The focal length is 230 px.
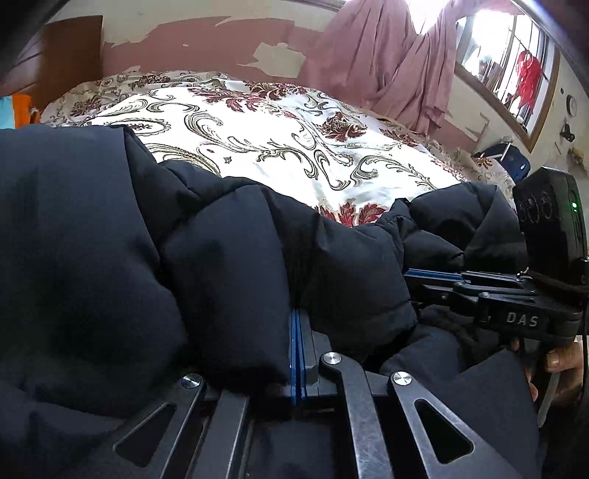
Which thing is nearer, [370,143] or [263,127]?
[263,127]

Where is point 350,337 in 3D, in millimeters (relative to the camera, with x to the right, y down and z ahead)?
(31, 42, 112)

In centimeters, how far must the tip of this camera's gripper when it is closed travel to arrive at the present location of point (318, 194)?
17.3

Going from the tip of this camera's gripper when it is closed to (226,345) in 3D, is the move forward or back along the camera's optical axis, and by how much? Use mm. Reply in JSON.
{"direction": "back", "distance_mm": 58}

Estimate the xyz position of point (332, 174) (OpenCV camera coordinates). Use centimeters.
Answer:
(5.8, -11.4, 29.6)

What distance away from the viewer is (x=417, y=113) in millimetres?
736

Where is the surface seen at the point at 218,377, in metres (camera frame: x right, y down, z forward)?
(-0.025, 0.042, 0.069)

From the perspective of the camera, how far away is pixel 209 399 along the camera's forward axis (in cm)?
6.0

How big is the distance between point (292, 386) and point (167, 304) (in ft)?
0.174

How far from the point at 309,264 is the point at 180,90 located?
367 mm

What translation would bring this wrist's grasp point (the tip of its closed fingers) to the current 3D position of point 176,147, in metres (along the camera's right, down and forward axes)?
(-0.097, -0.128, 0.030)

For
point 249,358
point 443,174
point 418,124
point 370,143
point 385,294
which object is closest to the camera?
point 249,358

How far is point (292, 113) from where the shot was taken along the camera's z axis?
314 mm

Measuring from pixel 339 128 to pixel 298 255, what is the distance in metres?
0.461

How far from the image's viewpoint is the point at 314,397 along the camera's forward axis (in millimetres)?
64

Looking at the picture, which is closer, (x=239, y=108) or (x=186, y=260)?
(x=186, y=260)

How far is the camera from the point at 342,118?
0.489 m

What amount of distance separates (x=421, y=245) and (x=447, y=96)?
1.039m

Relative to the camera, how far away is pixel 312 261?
0.110 meters

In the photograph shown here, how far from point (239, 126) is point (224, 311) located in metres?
0.228

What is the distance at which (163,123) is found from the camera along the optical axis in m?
0.176

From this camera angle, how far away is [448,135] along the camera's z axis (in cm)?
81.8

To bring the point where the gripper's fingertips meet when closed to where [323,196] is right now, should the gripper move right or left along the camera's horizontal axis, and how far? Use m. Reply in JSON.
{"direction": "right", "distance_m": 0.039}

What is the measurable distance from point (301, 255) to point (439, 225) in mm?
172

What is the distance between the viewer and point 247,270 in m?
0.083

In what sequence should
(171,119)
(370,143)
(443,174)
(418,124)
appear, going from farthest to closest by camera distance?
(418,124), (370,143), (443,174), (171,119)

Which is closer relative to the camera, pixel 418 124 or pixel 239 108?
pixel 239 108
